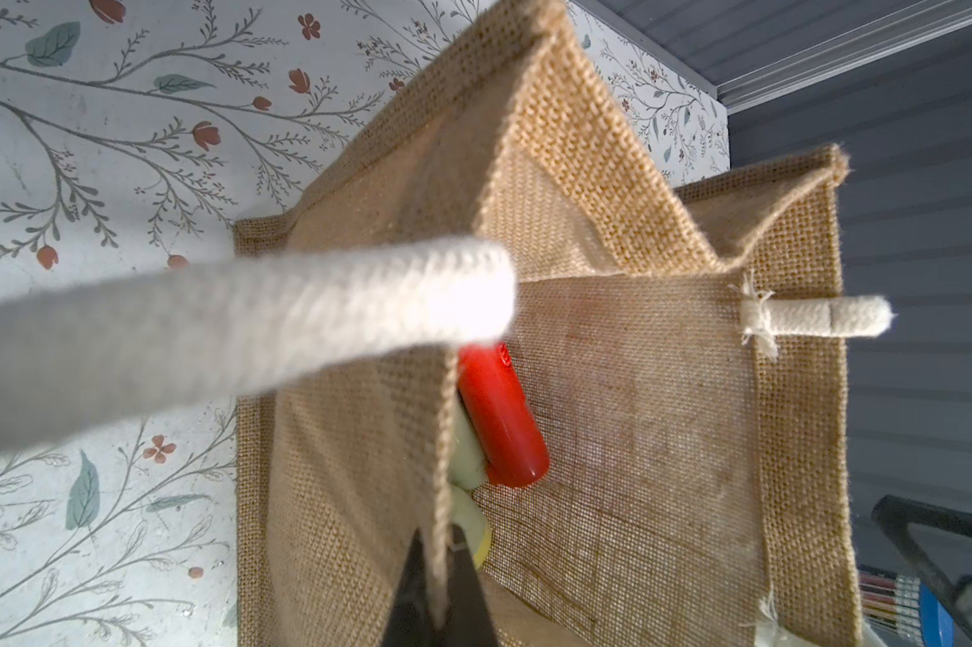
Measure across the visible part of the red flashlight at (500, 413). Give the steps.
Physical size ≈ 3.4 cm
Edges: (472, 423), (526, 405)
Size in pixels = √((526 − 472)² + (423 − 405)²) = 57 px
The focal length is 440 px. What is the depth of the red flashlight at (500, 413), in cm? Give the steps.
Depth = focal length × physical size ÷ size in pixels = 440 × 3.4 ÷ 57 = 26.2 cm
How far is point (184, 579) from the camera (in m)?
0.246
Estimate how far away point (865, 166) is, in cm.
61.2
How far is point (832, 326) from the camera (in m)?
0.160
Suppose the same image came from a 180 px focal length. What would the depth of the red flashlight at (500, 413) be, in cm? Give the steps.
Depth = focal length × physical size ÷ size in pixels = 180 × 3.4 ÷ 57 = 10.7 cm
